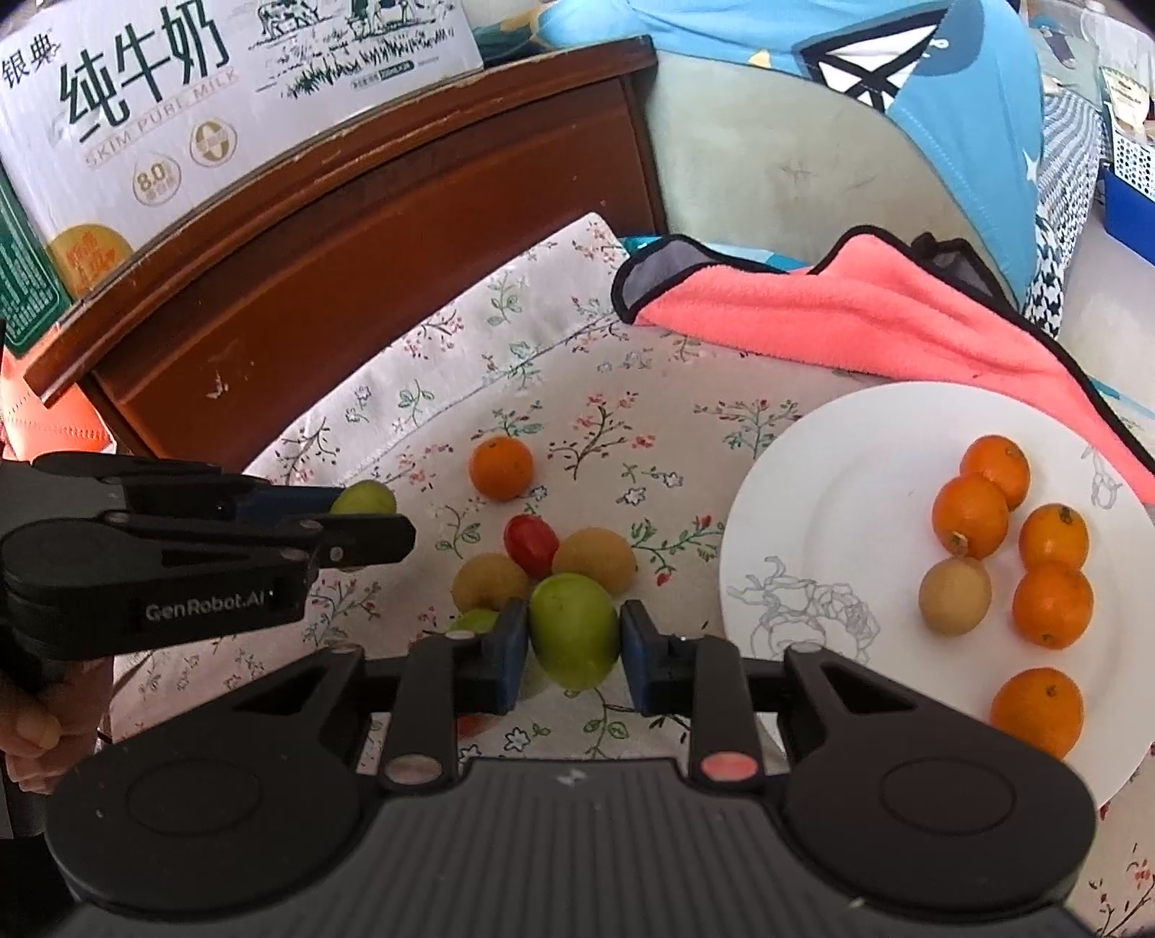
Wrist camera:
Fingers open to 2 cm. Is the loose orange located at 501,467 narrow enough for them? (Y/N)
N
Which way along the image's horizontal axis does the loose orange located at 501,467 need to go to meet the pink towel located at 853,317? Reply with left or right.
right
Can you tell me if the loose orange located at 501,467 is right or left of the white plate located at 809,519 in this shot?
left
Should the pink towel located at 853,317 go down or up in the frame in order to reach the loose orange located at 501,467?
down
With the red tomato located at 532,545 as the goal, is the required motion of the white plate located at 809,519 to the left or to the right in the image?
left
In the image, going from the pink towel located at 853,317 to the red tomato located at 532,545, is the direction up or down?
down
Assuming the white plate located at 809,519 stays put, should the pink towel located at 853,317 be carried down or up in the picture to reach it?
down
